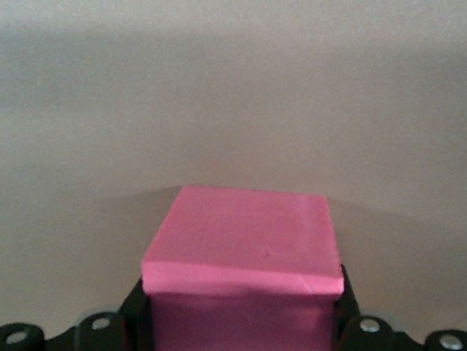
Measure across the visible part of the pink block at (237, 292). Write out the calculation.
Physical span ≈ 5.9 cm
Edges: (146, 292), (341, 292)
Span in the image = 341 − 146 = 195 px
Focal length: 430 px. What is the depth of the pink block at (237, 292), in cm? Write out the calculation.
Depth = focal length × physical span ÷ span in the image = 430 × 5.9 ÷ 195 = 13.0 cm
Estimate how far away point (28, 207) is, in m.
0.186
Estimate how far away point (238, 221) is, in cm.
15.2
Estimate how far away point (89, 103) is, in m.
0.170
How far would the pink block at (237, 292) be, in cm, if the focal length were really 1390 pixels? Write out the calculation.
Depth = focal length × physical span ÷ span in the image = 1390 × 5.9 ÷ 195 = 42.1 cm
